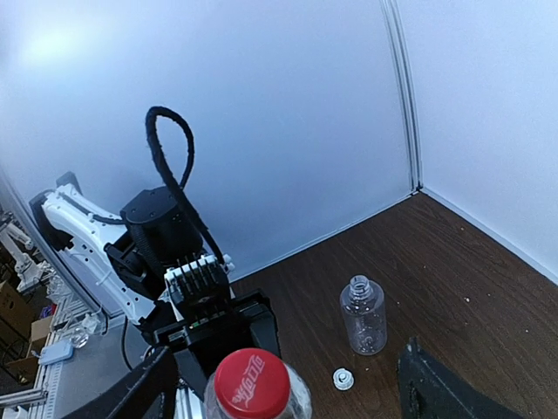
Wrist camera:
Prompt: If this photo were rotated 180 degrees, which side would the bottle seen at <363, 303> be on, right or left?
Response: Left.

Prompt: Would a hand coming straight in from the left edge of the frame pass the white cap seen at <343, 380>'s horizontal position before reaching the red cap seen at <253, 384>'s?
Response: No.

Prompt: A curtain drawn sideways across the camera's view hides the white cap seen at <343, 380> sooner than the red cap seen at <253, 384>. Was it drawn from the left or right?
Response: Right.

